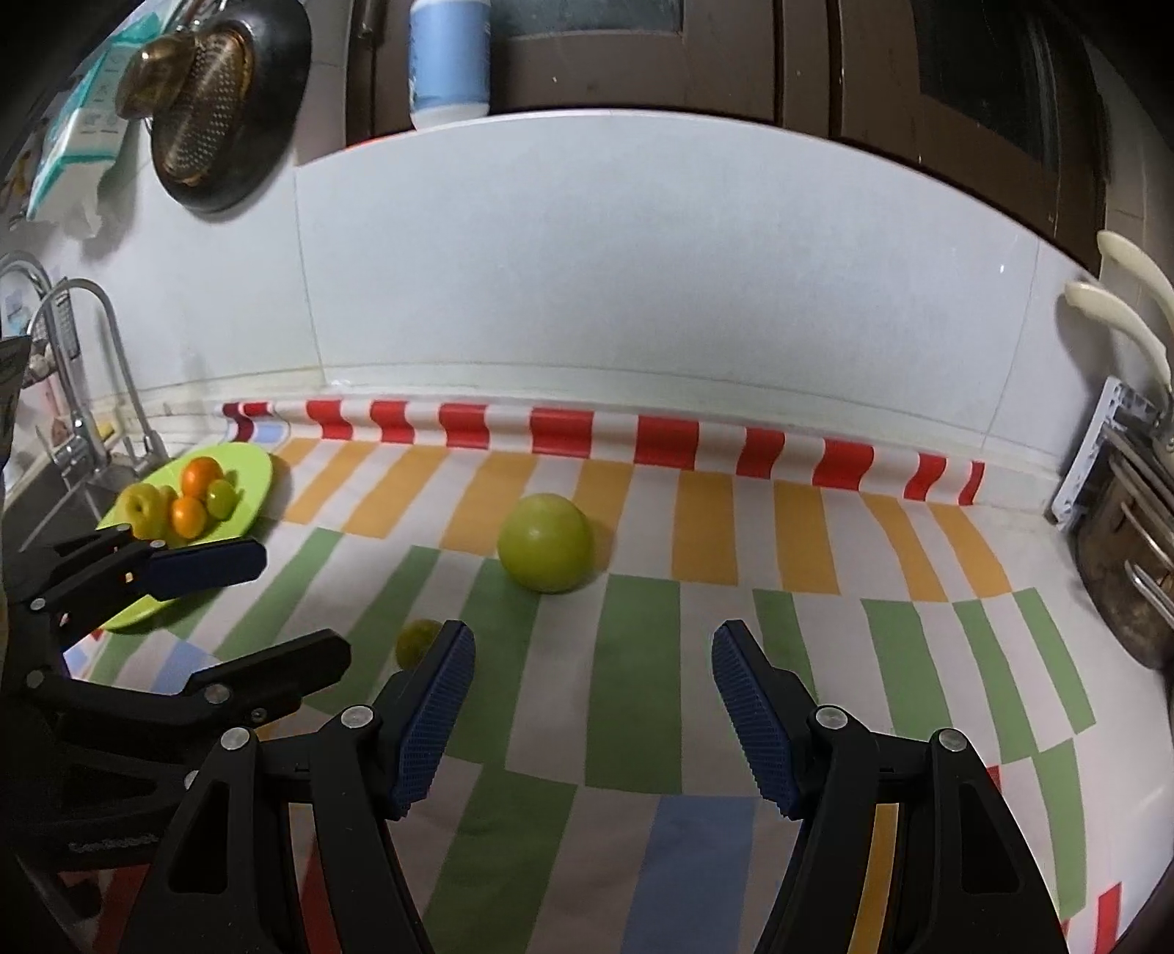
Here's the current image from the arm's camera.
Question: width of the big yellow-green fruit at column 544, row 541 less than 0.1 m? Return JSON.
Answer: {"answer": true}

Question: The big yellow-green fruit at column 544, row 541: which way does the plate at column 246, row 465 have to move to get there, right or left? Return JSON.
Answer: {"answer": "right"}

